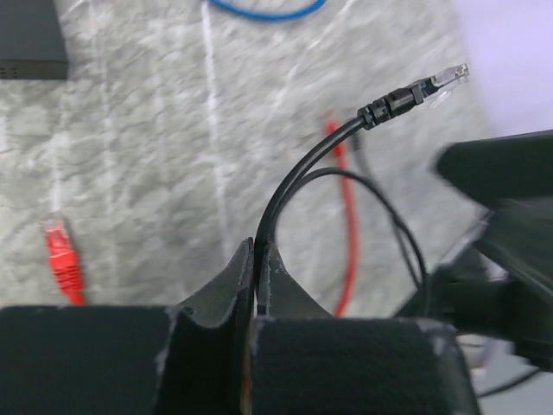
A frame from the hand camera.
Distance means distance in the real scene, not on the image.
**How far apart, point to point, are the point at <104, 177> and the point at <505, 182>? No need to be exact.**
8 in.

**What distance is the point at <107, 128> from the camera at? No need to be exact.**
8 in.

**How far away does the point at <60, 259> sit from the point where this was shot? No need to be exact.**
7 in.

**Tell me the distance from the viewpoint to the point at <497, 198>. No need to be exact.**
5 in.

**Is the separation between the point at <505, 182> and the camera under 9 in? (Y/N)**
Y.

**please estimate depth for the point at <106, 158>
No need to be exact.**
8 in.

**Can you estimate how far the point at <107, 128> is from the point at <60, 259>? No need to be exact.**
3 in.

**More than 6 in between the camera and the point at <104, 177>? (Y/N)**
Y.

